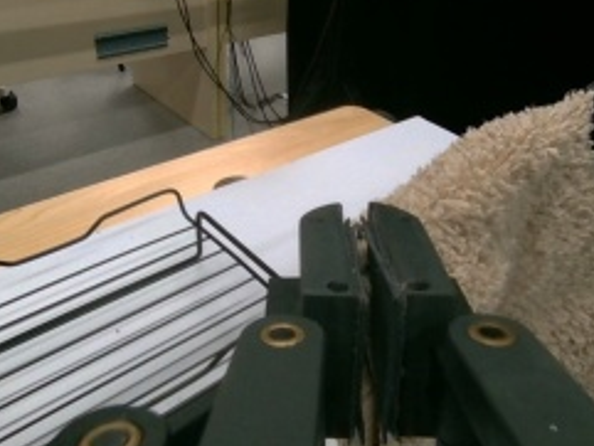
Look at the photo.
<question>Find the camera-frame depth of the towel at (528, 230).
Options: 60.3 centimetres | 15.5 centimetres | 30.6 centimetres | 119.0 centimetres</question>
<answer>15.5 centimetres</answer>
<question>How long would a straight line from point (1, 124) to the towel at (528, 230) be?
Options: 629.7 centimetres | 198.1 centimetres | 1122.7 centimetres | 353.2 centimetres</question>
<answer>198.1 centimetres</answer>
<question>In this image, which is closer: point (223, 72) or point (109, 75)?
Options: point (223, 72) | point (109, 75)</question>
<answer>point (223, 72)</answer>
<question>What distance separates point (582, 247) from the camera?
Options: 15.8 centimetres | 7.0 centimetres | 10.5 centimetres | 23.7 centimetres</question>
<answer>15.8 centimetres</answer>
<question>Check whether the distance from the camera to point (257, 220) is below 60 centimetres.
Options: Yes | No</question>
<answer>Yes</answer>
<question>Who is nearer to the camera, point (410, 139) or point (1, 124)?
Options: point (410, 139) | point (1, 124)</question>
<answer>point (410, 139)</answer>
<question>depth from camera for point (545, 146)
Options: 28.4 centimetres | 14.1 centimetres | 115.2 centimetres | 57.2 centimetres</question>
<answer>14.1 centimetres</answer>
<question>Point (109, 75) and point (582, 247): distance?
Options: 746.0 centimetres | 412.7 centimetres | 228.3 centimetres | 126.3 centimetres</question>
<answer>228.3 centimetres</answer>
